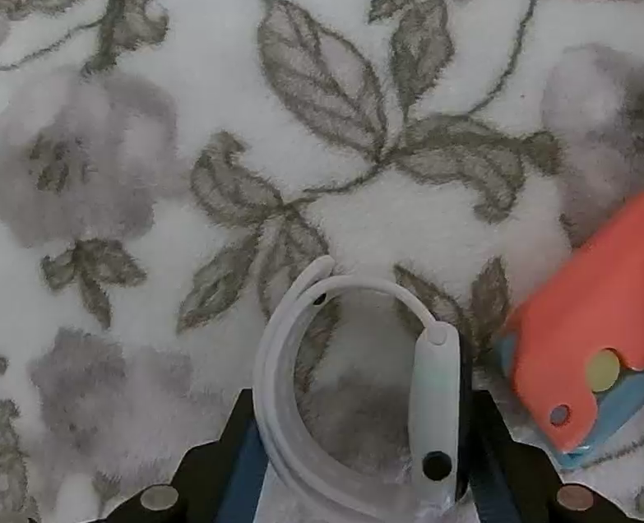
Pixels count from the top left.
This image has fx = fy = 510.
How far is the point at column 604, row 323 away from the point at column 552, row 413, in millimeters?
It's about 23 mm.
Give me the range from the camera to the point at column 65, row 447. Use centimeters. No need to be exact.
Somewhere near 13 cm.
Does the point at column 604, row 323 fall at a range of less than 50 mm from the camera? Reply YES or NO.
NO
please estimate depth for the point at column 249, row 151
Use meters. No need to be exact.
0.13 m, roughly.
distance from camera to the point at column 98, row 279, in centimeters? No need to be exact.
About 13 cm.
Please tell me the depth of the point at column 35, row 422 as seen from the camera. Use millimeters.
129 mm.
